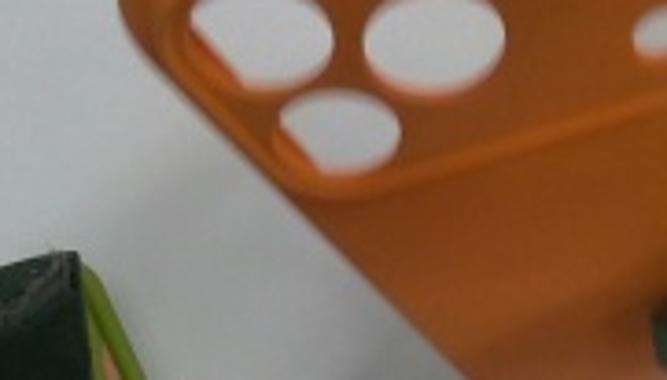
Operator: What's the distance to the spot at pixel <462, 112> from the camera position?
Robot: ~4.2in
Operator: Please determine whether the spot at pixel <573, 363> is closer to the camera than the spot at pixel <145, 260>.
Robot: yes
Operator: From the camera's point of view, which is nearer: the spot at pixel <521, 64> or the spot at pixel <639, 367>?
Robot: the spot at pixel <521, 64>
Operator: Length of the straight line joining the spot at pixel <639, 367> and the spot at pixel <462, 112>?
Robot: ~4.2in
